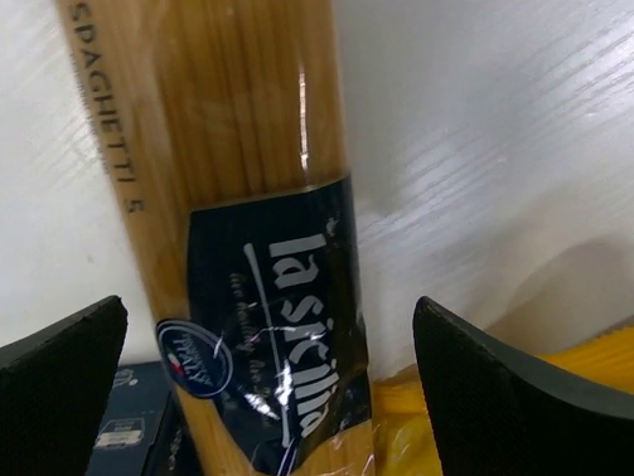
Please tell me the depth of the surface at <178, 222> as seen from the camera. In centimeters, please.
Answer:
14.0cm.
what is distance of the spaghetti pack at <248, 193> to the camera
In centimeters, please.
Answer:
13.8cm.
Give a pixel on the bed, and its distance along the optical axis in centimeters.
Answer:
No bed visible.
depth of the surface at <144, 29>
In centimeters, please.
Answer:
12.1cm.
